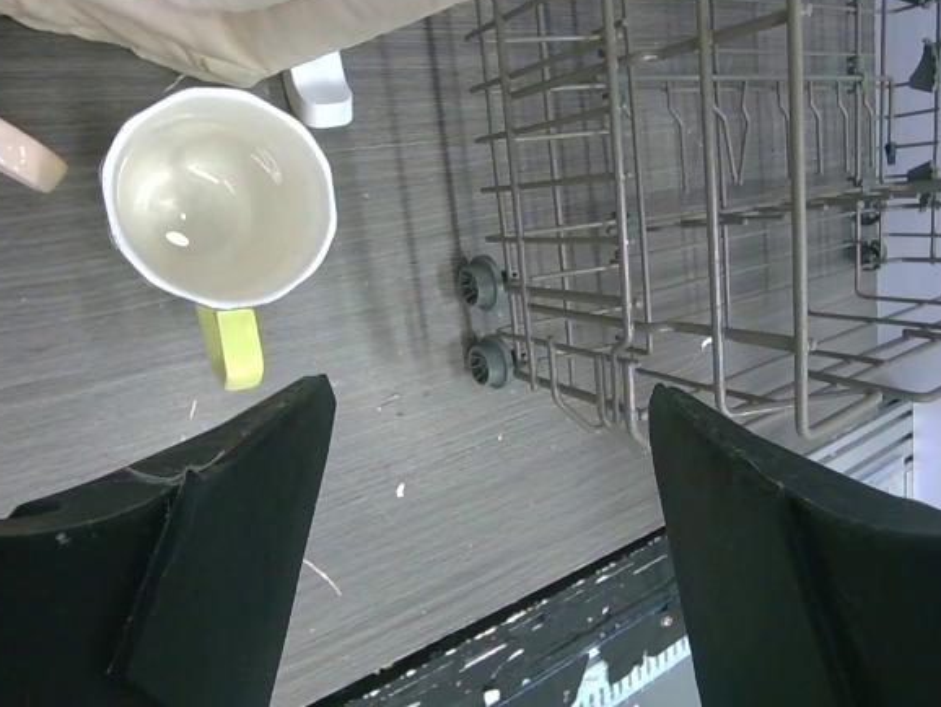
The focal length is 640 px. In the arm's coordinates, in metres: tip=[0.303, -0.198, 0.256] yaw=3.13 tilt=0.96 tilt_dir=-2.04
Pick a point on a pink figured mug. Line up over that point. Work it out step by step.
Pink figured mug: at (7, 149)
Going straight down, the gripper lands at: (258, 324)
Offset right in the image ≈ -0.104 m
Offset up in the image ≈ 0.072 m
Image right, in the arm's axes = (cos(yaw), sin(yaw)) = (cos(3.13), sin(3.13)) = (-1.000, 0.012)
Image up, in the arm's axes = (-sin(yaw), cos(yaw)) = (-0.012, -1.000)
Move = offset right · image right + offset up · image up = -0.104 · (-1.000, 0.012) + 0.072 · (-0.012, -1.000) = (0.103, -0.073) m
New position = tip + move = (0.303, -0.198) + (0.103, -0.073) = (0.406, -0.271) m
Distance to move = √(0.103² + (-0.073)²) = 0.126 m
Lined up to begin with (within 0.02 m)? 0.126 ≥ 0.02, so no
